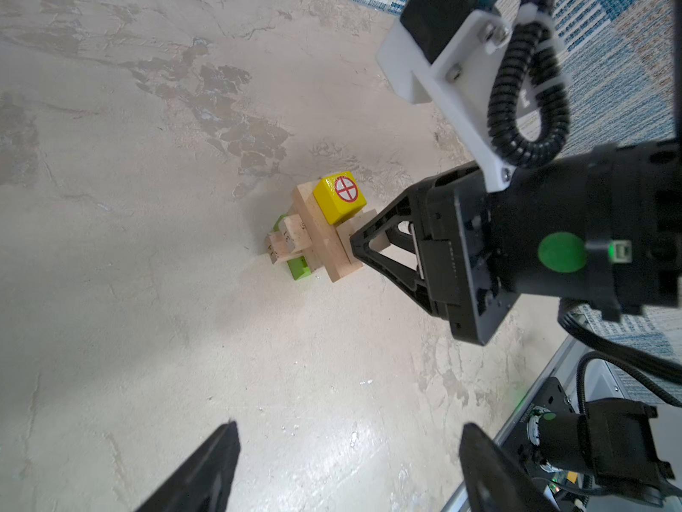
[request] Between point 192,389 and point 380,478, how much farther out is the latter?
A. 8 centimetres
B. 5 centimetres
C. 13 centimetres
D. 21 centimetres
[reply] B. 5 centimetres
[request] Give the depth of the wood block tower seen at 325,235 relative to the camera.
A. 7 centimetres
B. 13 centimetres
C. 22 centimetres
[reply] C. 22 centimetres
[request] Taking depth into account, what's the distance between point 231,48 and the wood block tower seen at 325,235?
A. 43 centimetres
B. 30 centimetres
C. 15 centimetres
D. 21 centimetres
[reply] B. 30 centimetres
